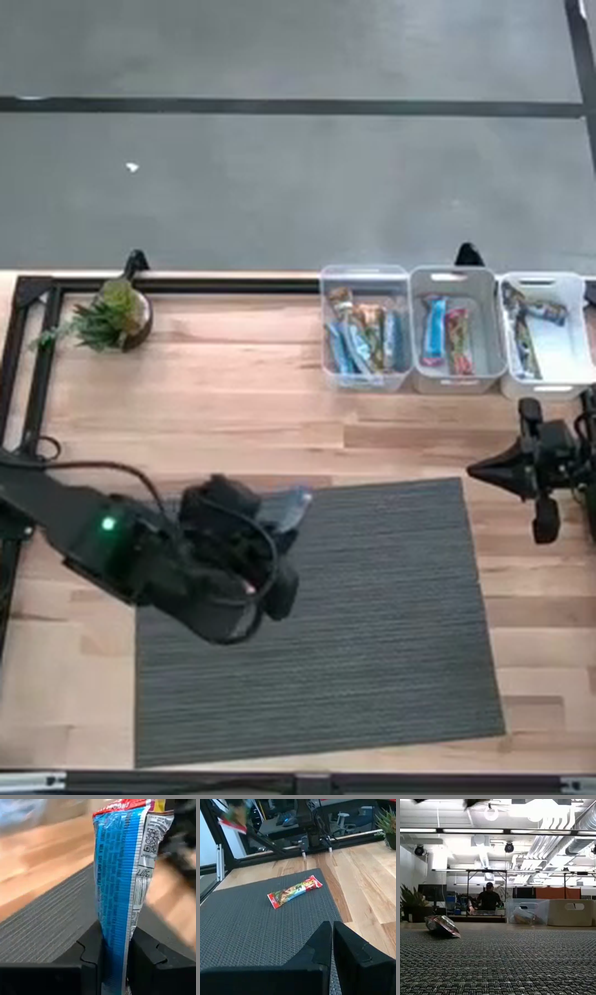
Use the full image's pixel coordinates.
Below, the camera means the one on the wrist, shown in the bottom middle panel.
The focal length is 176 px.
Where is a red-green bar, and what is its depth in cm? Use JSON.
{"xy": [295, 892], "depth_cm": 44.7}
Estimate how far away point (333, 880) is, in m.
0.484
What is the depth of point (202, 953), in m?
0.325
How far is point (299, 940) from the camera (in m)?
0.311
